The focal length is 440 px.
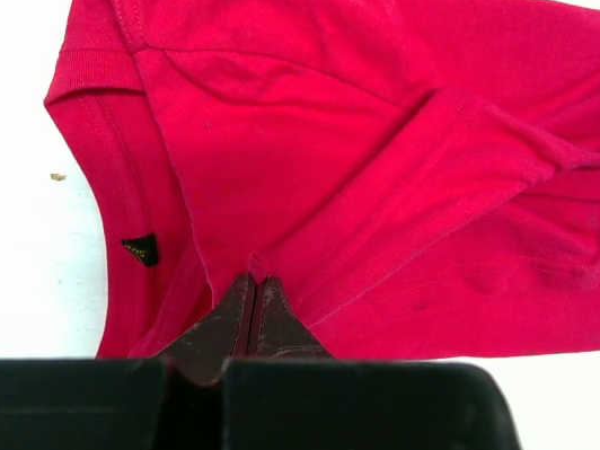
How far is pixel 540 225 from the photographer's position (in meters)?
0.241

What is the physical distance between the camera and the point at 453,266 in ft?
0.826

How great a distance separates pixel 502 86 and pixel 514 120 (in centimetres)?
1.9

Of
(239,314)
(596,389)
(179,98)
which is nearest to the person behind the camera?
(239,314)

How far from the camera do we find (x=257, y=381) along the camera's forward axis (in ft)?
0.109

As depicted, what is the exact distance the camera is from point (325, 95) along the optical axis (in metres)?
0.209

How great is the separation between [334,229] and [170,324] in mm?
92

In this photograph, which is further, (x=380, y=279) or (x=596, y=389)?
(x=596, y=389)

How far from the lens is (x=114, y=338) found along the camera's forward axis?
9.03 inches

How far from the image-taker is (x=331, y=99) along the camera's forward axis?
0.210m

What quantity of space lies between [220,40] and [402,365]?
187mm

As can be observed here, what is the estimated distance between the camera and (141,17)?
0.183 metres

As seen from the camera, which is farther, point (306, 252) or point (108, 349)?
point (108, 349)

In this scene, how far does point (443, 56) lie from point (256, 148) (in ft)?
0.330

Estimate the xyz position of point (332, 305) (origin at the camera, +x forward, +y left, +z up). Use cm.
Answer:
(20.9, -1.5, -3.8)

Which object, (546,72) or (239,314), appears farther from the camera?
(546,72)

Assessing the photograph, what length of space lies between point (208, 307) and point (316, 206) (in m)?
0.073

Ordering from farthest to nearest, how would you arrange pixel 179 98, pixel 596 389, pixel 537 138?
pixel 596 389 > pixel 537 138 > pixel 179 98

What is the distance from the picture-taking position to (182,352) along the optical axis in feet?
0.267

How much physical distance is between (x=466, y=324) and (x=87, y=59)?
24.3 centimetres

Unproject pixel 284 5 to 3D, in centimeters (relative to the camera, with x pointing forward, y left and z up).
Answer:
(19.3, 0.7, 9.5)

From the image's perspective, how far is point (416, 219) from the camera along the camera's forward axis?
216 millimetres

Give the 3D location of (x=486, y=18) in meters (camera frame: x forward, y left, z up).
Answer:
(0.216, -0.088, 0.098)
